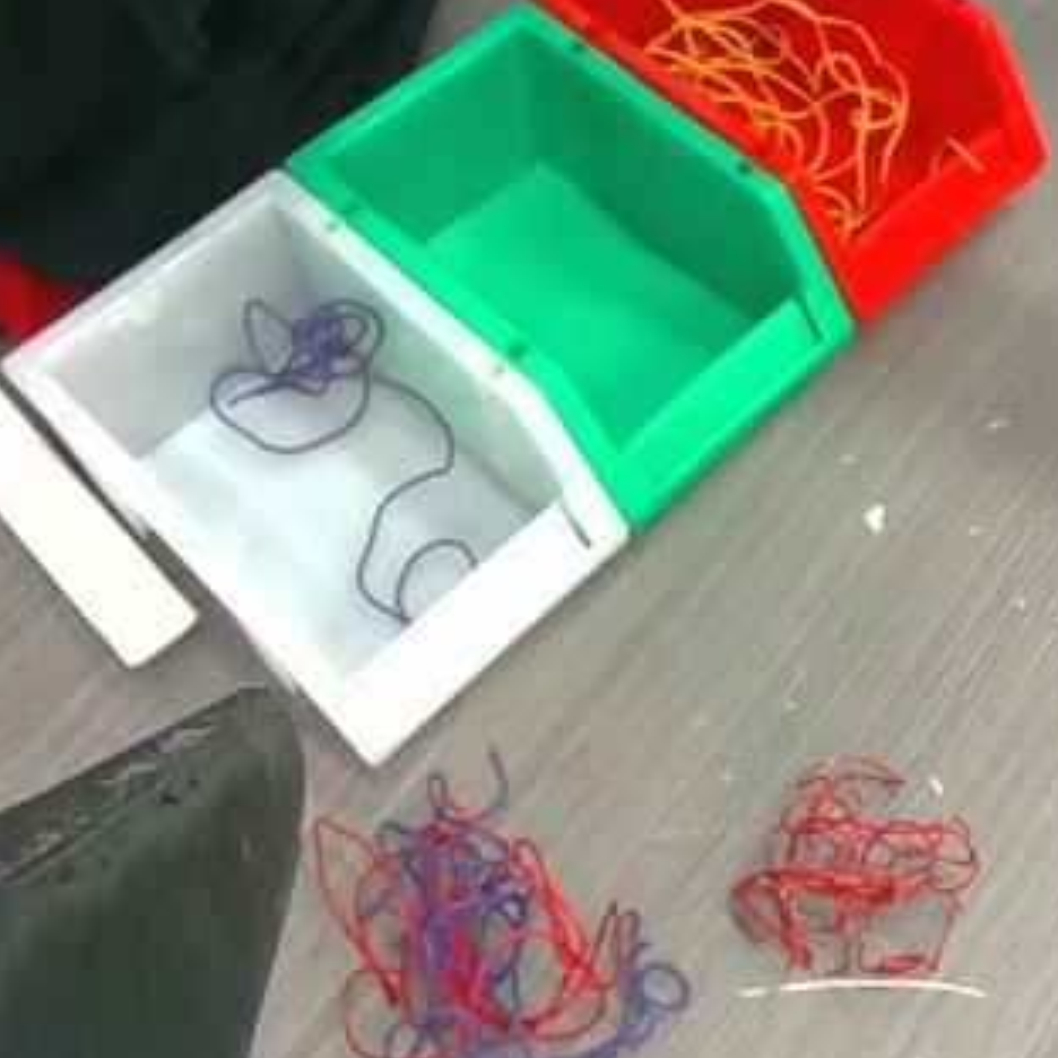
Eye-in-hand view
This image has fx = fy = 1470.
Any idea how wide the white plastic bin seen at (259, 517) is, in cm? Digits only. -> 12.0
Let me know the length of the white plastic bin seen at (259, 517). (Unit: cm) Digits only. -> 18.6
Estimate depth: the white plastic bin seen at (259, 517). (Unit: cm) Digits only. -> 55.1
